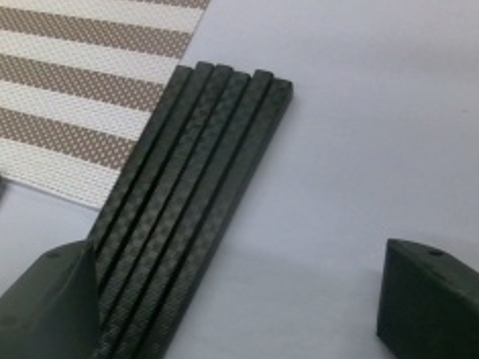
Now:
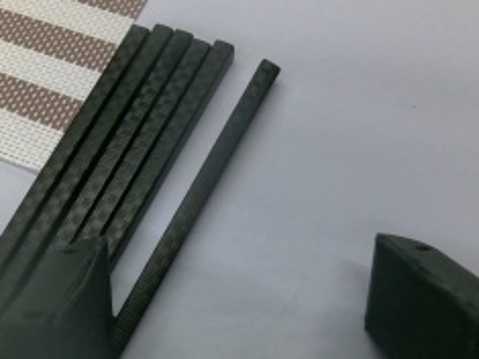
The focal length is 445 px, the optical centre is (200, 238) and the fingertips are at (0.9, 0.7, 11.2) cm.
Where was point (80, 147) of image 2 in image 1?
[135, 184]
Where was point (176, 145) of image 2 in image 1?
[223, 175]
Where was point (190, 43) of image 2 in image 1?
[230, 76]
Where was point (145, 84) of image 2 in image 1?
[190, 120]
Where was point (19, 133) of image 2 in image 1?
[82, 176]
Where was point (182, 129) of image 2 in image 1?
[228, 158]
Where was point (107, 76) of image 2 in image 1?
[156, 116]
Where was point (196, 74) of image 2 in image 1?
[238, 105]
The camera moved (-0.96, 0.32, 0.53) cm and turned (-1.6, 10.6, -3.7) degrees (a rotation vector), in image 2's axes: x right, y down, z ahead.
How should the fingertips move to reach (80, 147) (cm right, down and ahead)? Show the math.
In image 1: (135, 184)
Lens distortion: small
Without the rotation = (135, 184) rotated by (1.6, -10.6, 3.7) degrees = (51, 162)
Shift in x = 51 - 80 = -29 px
Pixels from centre = 51 - 200 = -149 px
Depth = (focal length * move right - pixels from centre * move ahead) / shift = (445 * (-0.96) - (-149) * 0.53) / (-29) = (-427.2 - (-78.97)) / (-29) = -348.23 / (-29) = 12.0 cm
Right of the camera = (x - centre x) * depth / focal length = (80 - 200) * 12.0 / 445 = -3.2 cm
Down from the camera = (y - centre y) * depth / focal length = (147 - 238) * 12.0 / 445 = -2.5 cm
From the fingertips = (right, down, depth) - fingertips = (-3.2, -2.5, 12.0) - (0.9, 0.7, 11.2) = (-4.1, -3.2, 0.8) cm
Between the fingers? no
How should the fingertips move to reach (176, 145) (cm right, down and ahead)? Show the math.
In image 1: (223, 175)
Lens distortion: small
Without the rotation = (223, 175) rotated by (1.6, -10.6, 3.7) degrees = (145, 161)
Shift in x = 145 - 176 = -31 px
Pixels from centre = 145 - 200 = -55 px
Depth = (focal length * move right - pixels from centre * move ahead) / shift = (445 * (-0.96) - (-55) * 0.53) / (-31) = (-427.2 - (-29.15)) / (-31) = -398.05 / (-31) = 12.8 cm
Right of the camera = (x - centre x) * depth / focal length = (176 - 200) * 12.8 / 445 = -0.7 cm
Down from the camera = (y - centre y) * depth / focal length = (145 - 238) * 12.8 / 445 = -2.7 cm
From the fingertips = (right, down, depth) - fingertips = (-0.7, -2.7, 12.8) - (0.9, 0.7, 11.2) = (-1.6, -3.4, 1.6) cm
Between the fingers? no
